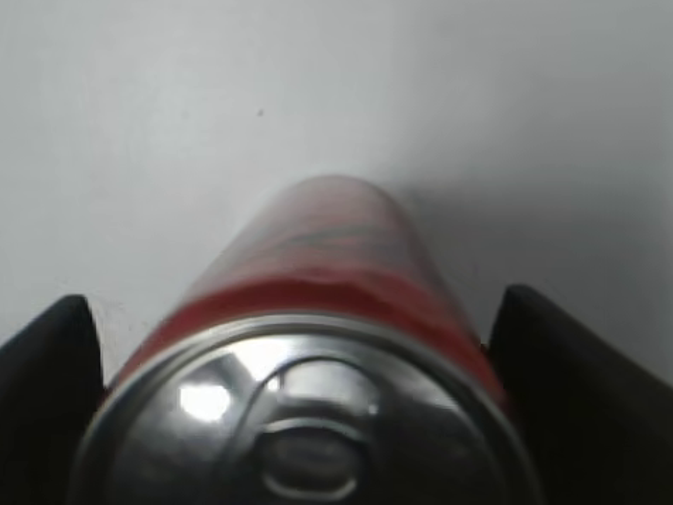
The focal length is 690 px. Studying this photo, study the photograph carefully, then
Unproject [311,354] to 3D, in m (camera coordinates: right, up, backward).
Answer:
(-0.003, -0.011, -0.075)

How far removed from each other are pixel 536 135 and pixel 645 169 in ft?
0.105

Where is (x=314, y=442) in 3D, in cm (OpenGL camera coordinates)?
(-0.2, -2.0, -7.5)

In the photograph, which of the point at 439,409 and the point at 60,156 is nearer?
the point at 439,409

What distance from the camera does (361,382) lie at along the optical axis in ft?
0.245

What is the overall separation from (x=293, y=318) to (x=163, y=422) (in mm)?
18

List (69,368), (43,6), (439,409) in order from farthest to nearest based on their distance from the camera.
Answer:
(43,6)
(69,368)
(439,409)

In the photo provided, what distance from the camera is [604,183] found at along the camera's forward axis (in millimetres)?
202

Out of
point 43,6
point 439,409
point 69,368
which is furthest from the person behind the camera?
point 43,6

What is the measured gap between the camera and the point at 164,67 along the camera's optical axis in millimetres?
196

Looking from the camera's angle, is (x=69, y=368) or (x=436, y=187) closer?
(x=69, y=368)

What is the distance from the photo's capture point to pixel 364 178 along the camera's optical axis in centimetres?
20.2

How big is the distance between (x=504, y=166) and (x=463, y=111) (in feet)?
0.065

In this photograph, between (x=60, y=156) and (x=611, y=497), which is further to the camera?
(x=60, y=156)

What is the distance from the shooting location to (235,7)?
0.193 meters

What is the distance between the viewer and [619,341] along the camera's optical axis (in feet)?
0.695

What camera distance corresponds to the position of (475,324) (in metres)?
0.211

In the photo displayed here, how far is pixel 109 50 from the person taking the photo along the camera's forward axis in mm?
195

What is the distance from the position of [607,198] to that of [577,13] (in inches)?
2.08

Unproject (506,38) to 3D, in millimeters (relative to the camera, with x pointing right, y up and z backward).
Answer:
(48, 60, -195)

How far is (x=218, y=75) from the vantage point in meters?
0.197

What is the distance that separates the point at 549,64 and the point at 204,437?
15.9cm
